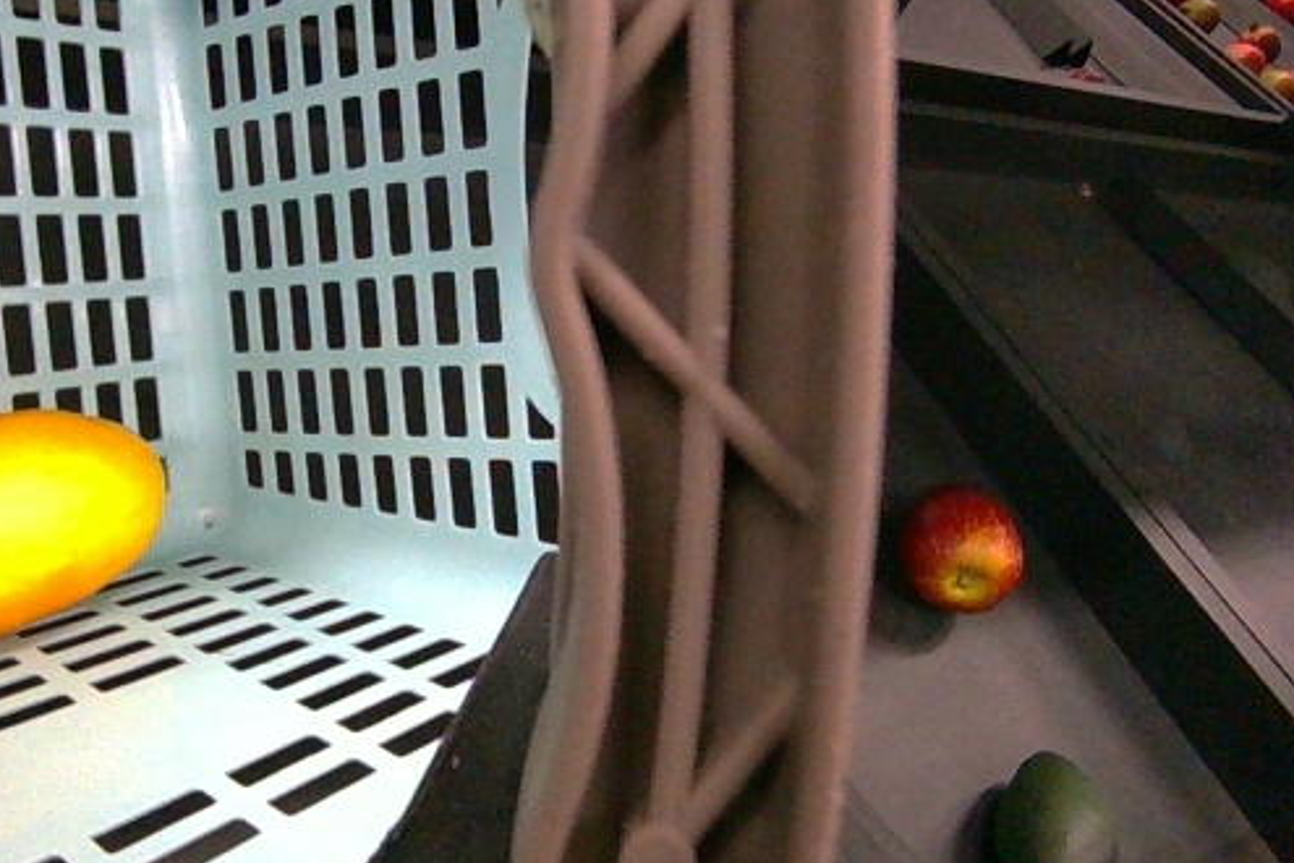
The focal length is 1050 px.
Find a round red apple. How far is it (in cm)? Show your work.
Pixel: (963, 553)
Endpoints: (962, 487), (962, 613)
Span in pixels = 613 - 487 = 126 px
Actual span: about 8.9 cm
Distance = focal length * actual span / span in pixels = 1050 * 8.9 / 126 = 74.2 cm
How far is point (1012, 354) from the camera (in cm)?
88.9
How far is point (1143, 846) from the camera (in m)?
0.64
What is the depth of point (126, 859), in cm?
20.1
